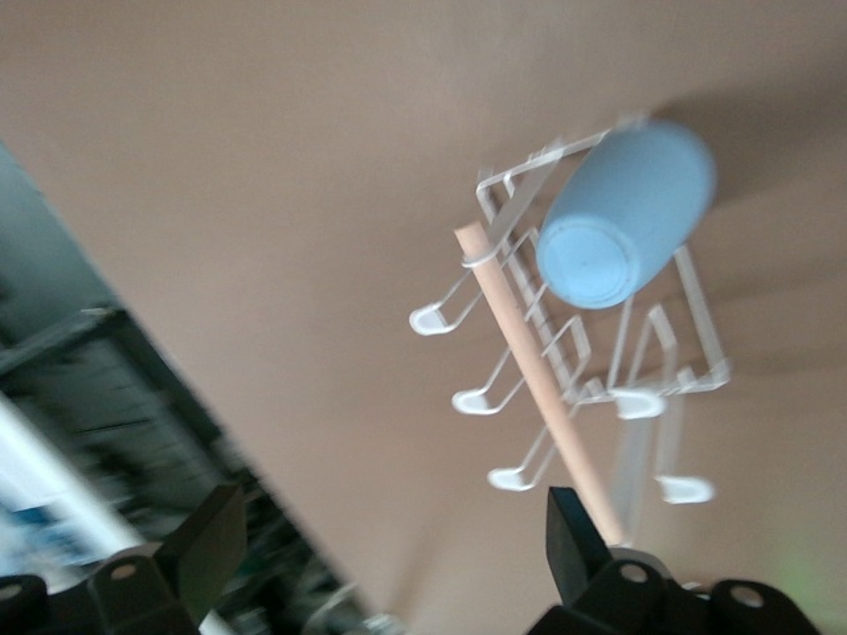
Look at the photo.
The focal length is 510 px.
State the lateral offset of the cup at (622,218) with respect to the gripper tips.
Right 100 millimeters.
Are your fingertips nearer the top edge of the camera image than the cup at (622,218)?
No.
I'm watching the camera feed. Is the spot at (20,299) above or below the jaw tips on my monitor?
Above.
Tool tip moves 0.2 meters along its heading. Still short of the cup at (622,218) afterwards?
No.
